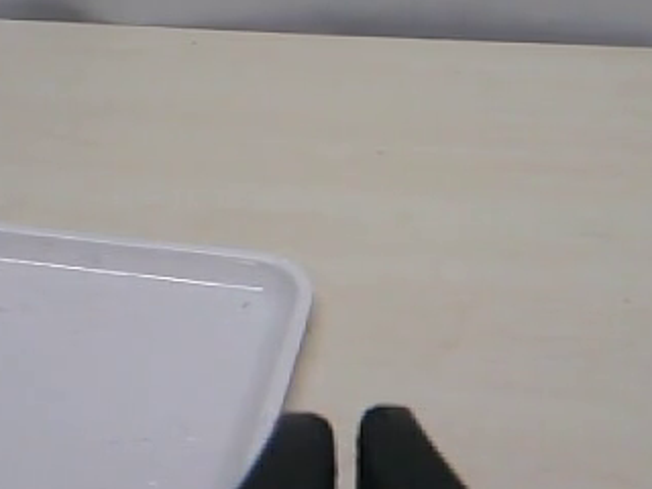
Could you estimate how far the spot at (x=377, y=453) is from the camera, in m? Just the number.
0.102

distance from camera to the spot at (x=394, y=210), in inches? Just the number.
20.3

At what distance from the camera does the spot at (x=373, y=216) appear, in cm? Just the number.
51.2

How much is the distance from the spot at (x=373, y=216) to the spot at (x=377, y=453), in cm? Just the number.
41.3

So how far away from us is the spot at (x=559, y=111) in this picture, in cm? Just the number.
61.2

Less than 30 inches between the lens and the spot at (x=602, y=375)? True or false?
True

